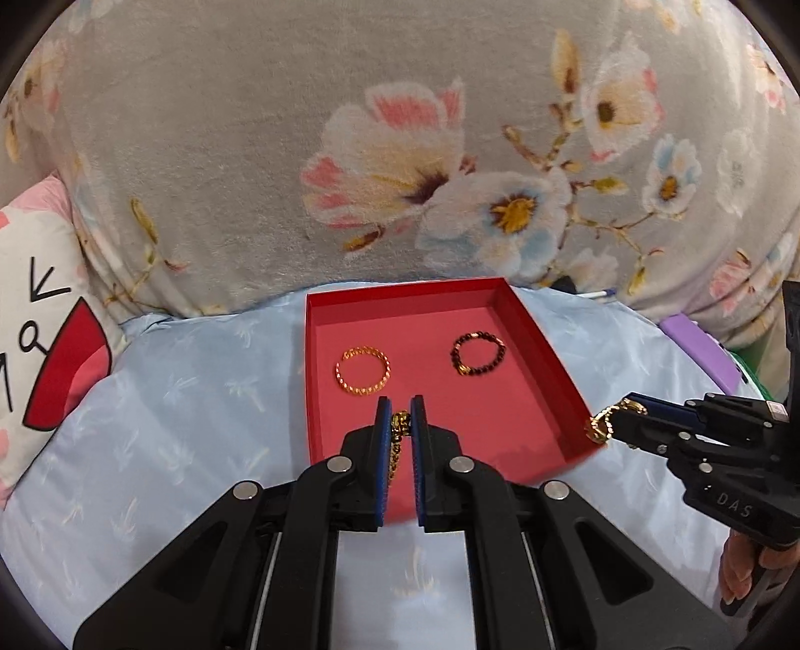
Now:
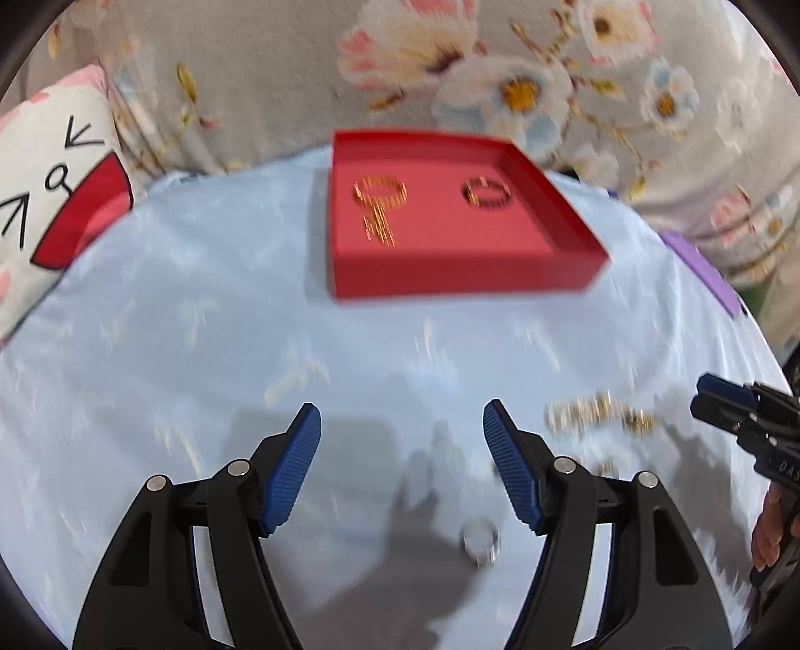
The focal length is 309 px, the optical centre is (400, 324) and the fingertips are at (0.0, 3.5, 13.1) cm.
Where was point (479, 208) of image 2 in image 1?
[469, 375]
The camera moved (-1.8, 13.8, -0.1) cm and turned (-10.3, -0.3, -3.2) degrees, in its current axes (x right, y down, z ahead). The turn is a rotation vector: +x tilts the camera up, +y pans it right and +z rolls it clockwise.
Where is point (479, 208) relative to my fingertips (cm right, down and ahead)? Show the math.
Match in image 1: (469, 375)
Lens distortion: too large to triangulate
Depth ≈ 32.3 cm
Right of the camera ≈ 8.9 cm
Down from the camera ≈ -13.1 cm
Offset = (right, down, depth) - fingertips = (8.9, -13.1, 32.3) - (0.0, 3.5, 13.1) = (8.9, -16.6, 19.2) cm
Between the fingers? no
